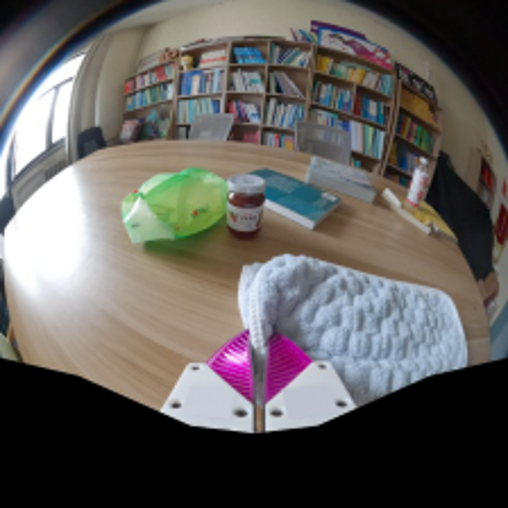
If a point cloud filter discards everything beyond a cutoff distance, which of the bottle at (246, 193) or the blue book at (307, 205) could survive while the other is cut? the bottle
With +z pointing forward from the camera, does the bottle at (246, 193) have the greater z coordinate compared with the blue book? no
